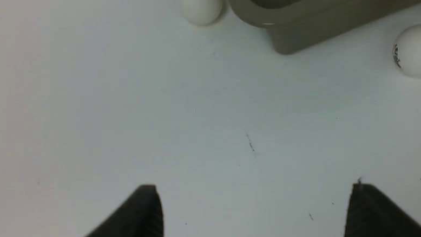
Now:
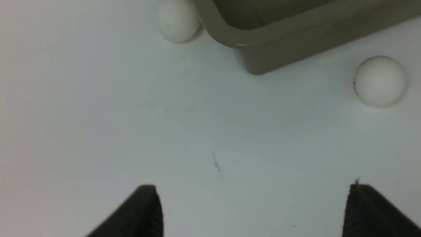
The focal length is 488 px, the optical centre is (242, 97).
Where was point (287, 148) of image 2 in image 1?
[319, 128]
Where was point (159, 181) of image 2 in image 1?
[193, 165]
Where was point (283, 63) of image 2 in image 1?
[313, 41]
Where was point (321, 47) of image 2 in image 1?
[351, 23]
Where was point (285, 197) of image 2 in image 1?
[320, 177]
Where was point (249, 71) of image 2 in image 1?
[277, 51]
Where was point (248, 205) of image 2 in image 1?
[282, 186]
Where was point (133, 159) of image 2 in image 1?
[166, 144]
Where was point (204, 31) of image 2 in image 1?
[230, 11]
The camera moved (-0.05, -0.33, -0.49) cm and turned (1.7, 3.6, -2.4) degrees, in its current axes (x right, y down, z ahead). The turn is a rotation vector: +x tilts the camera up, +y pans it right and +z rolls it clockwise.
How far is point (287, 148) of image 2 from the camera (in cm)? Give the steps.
In image 1: (319, 128)
Lens distortion: small
With the camera's turn undone = (319, 128) rotated by (-1.7, -3.6, 2.4) degrees = (286, 145)
Parallax in y = 145 - 148 = -3 px, too small to triangulate
Depth ~ 39.0 cm
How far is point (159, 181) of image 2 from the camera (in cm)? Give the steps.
In image 1: (193, 165)
Lens distortion: small
With the camera's turn undone = (193, 165) rotated by (-1.7, -3.6, 2.4) degrees = (158, 178)
Parallax in y = 178 - 181 = -3 px, too small to triangulate
Depth ~ 37.9 cm
